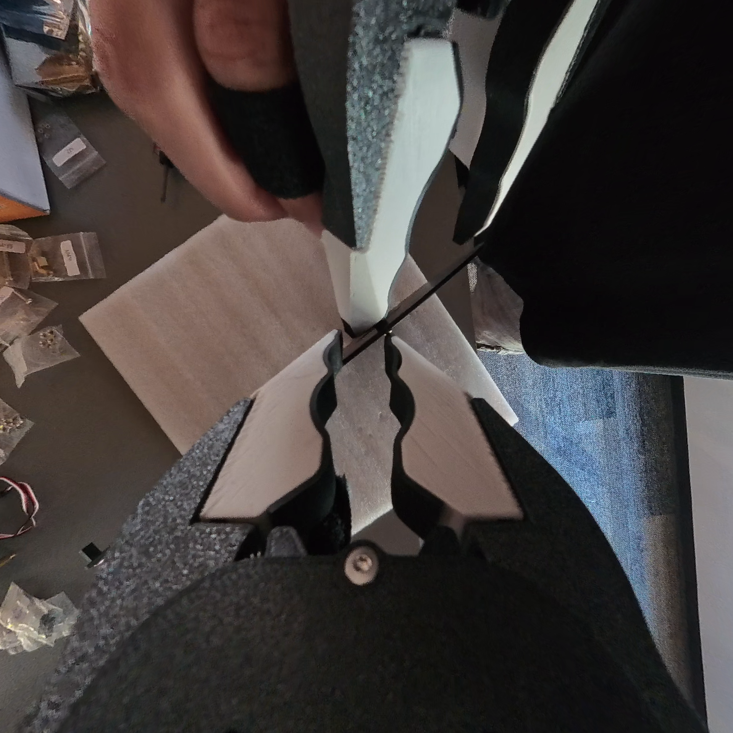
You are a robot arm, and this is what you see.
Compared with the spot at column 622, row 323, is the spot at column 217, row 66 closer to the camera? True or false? true
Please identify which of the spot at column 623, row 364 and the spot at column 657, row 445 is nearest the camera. the spot at column 623, row 364
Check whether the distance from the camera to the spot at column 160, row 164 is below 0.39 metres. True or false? true
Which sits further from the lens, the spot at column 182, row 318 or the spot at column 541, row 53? the spot at column 182, row 318
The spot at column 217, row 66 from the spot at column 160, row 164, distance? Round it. approximately 0.29 metres
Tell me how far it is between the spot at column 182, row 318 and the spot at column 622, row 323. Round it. approximately 0.42 metres
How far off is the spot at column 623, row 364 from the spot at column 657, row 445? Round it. approximately 1.59 metres
